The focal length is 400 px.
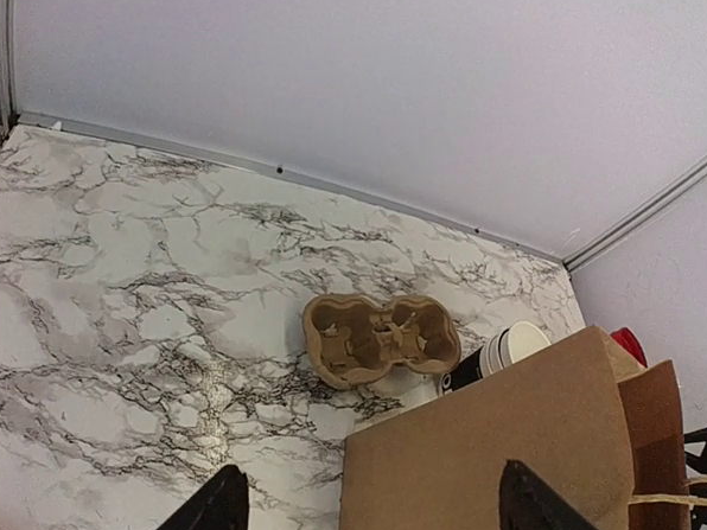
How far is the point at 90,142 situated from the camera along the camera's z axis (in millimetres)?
437

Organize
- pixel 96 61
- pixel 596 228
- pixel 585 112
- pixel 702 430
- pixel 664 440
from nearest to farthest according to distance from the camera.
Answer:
pixel 664 440 → pixel 702 430 → pixel 96 61 → pixel 585 112 → pixel 596 228

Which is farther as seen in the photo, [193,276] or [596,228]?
[596,228]

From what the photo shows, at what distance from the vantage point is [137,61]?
40.9 cm

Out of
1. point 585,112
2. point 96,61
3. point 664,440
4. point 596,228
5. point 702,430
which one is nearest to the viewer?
point 664,440

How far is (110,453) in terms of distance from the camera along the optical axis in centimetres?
28.9

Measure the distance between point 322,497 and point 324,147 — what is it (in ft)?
1.530

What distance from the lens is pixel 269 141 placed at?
1.830ft

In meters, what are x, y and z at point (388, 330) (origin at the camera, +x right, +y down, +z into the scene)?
(0.041, 0.077, 0.468)

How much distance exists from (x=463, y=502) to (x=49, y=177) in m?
0.538

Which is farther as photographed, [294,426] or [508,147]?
[508,147]

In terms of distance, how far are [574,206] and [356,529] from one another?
73.1cm

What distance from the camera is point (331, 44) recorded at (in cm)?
43.9

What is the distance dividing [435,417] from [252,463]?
19.1 centimetres

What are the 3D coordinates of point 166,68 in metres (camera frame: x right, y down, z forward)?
(-0.237, -0.248, 0.428)

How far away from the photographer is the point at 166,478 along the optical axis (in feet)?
0.993

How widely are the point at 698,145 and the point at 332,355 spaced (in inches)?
32.74

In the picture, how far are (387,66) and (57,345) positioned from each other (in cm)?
49.4

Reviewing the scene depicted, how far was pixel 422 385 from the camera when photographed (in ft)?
1.635

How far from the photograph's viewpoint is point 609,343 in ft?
0.606

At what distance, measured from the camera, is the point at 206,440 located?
341 mm

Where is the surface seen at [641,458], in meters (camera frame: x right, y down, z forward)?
(0.199, 0.133, 0.205)

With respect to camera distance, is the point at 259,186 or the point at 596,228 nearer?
the point at 259,186
